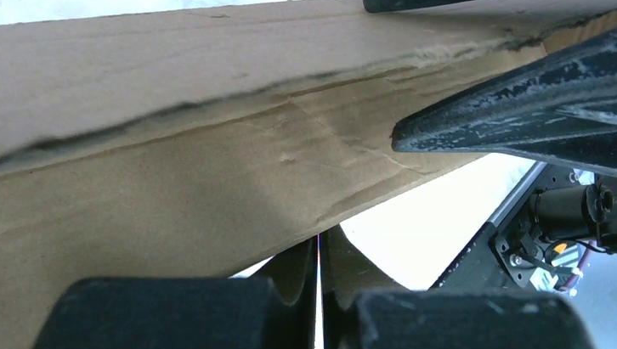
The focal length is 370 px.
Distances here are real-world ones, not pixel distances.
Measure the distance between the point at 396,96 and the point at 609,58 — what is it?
0.049m

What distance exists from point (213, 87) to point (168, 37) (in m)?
0.020

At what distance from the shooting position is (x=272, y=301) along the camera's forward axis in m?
0.038

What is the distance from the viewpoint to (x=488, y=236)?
40.1cm

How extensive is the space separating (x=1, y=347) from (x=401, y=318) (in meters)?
0.084

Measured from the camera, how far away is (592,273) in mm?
483

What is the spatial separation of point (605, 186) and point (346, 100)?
0.385 meters

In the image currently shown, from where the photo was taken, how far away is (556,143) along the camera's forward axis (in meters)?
0.090

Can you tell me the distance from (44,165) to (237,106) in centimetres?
3.8

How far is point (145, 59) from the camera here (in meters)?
0.080

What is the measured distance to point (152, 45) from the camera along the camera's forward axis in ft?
0.274

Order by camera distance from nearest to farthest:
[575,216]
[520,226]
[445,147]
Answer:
[445,147] < [575,216] < [520,226]

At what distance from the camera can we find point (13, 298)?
7.4cm

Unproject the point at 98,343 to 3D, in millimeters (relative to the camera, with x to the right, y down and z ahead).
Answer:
(-18, 14, 31)

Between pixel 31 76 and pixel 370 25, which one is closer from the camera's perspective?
pixel 31 76

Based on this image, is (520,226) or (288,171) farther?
(520,226)

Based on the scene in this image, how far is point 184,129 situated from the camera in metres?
0.078

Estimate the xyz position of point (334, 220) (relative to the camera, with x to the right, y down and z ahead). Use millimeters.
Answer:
(8, 13, 106)

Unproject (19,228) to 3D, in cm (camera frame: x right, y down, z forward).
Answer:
(-5.6, 1.1, 7.3)

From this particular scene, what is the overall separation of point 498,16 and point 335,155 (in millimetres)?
73

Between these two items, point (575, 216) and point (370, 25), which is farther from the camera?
point (575, 216)

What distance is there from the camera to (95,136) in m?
0.068

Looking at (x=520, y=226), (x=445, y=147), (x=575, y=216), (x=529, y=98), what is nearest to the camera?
(x=529, y=98)
